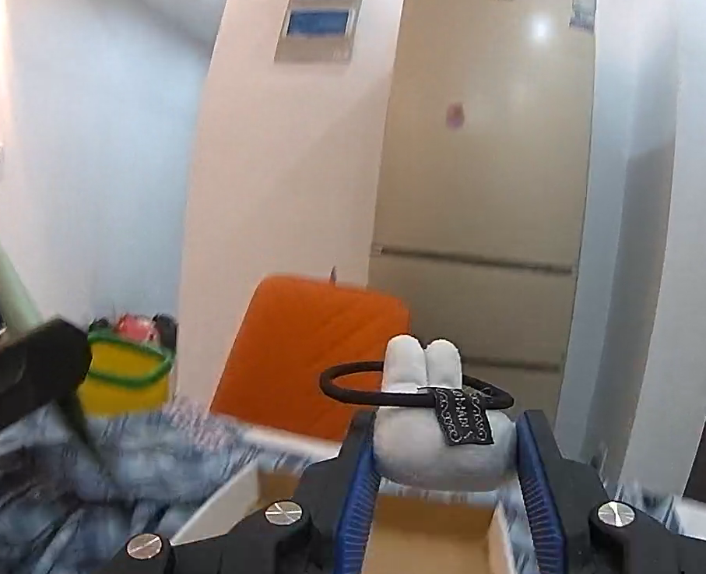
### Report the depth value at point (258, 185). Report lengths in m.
1.825 m

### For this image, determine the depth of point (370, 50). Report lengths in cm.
166.4 cm

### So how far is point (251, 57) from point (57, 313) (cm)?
204.6 cm

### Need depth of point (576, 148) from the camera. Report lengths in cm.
104.9 cm

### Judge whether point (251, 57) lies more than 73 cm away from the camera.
Yep

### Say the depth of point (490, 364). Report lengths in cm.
114.8 cm

